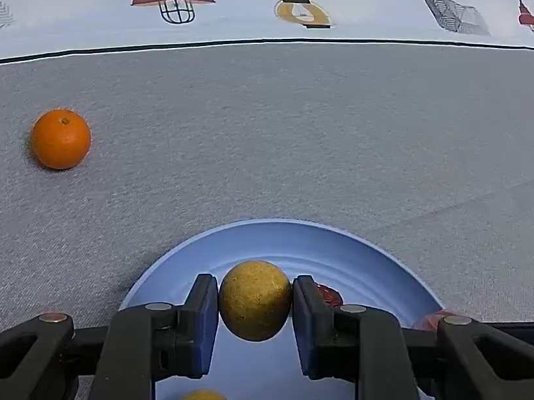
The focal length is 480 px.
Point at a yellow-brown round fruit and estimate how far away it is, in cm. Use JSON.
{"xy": [255, 290], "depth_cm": 14.1}
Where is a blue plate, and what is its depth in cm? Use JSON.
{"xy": [263, 381], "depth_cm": 23.3}
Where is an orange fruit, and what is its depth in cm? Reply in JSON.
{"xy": [61, 138], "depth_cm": 27.9}
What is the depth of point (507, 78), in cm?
55.2
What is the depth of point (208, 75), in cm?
38.7
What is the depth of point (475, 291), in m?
0.314
